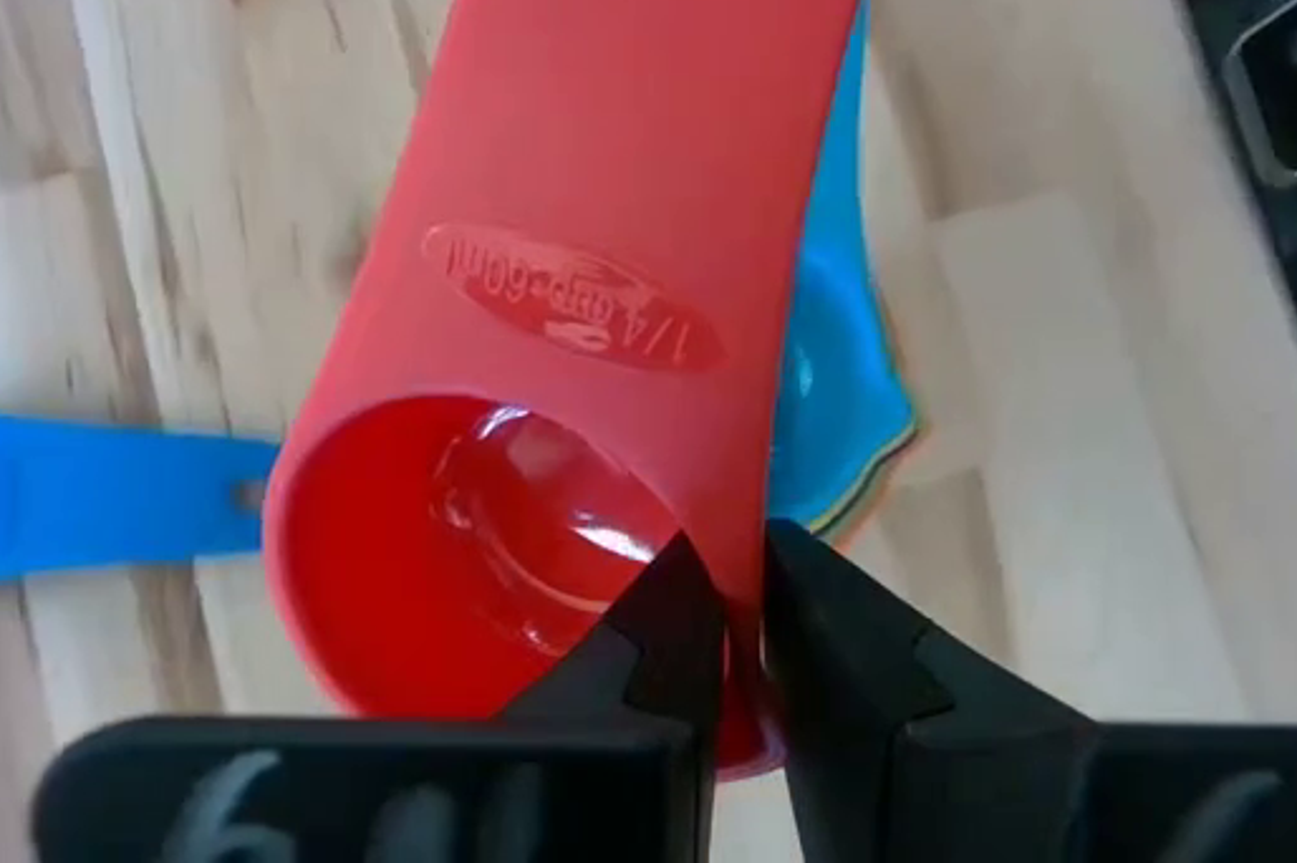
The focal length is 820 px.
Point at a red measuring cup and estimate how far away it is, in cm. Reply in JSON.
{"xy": [649, 64], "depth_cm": 7.9}
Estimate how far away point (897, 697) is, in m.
0.062
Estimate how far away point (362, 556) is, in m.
0.110
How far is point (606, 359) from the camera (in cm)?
8.3
